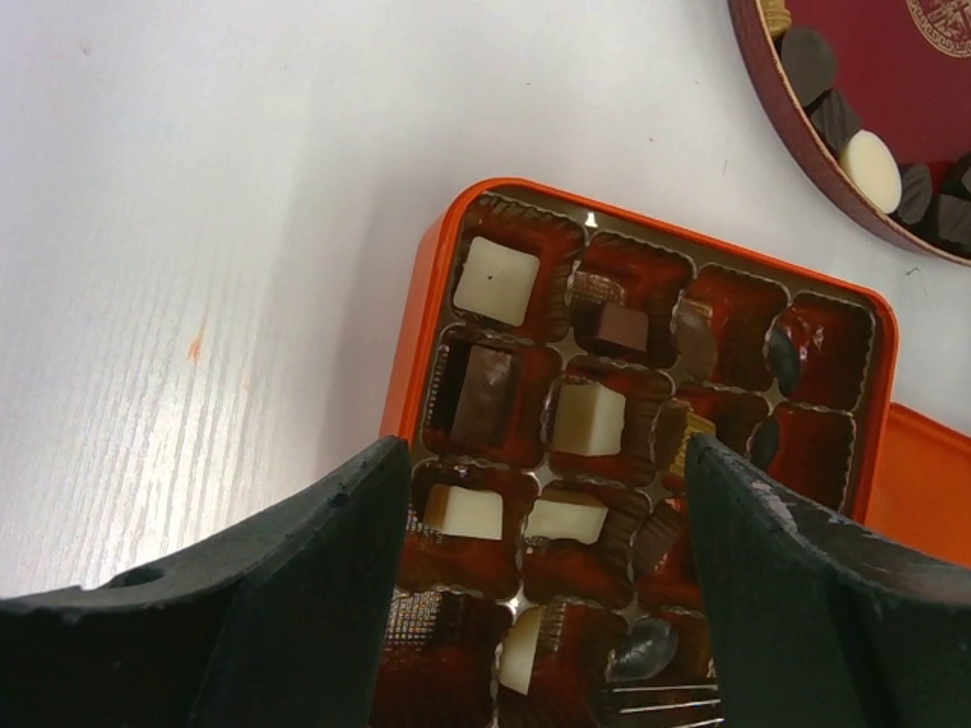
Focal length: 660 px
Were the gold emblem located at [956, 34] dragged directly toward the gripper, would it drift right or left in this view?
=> Left
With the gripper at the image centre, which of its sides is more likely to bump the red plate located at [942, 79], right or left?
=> Right
